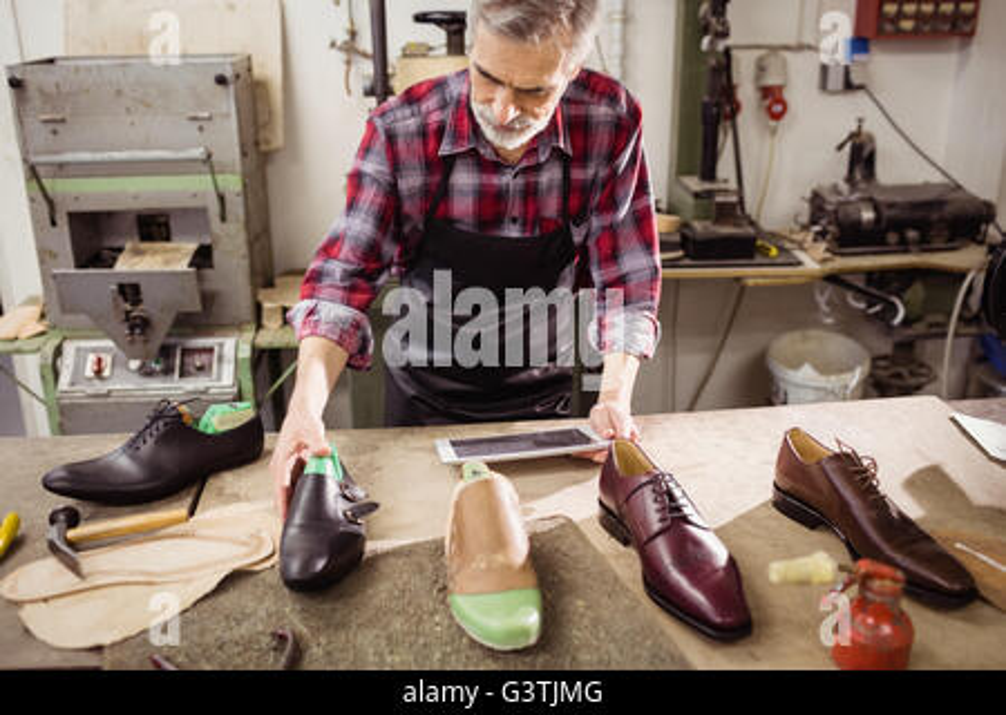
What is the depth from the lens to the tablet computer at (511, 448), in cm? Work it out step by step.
Opposite edges: (438, 457), (607, 441)
Actual span across the view ~ 32.7 cm
Span in pixels = sqrt((607 - 438)**2 + (457 - 441)**2) = 170 px
Focal length ~ 850 px
Depth = focal length * actual span / span in pixels = 850 * 32.7 / 170 = 163.5 cm
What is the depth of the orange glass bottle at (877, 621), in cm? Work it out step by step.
Opposite edges: (870, 559), (870, 670)
Actual span across the view ~ 13.9 cm
Span in pixels = 670 - 559 = 111 px
Depth = focal length * actual span / span in pixels = 850 * 13.9 / 111 = 106.4 cm
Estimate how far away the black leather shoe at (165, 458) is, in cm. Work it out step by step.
Opposite edges: (57, 495), (257, 414)
Actual span across the view ~ 38.1 cm
Span in pixels = sqrt((257 - 57)**2 + (495 - 414)**2) = 216 px
Depth = focal length * actual span / span in pixels = 850 * 38.1 / 216 = 149.9 cm
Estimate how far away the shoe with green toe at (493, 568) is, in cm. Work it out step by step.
Opposite edges: (483, 463), (499, 651)
Actual span across the view ~ 26.8 cm
Span in pixels = sqrt((499 - 483)**2 + (651 - 463)**2) = 189 px
Depth = focal length * actual span / span in pixels = 850 * 26.8 / 189 = 120.5 cm
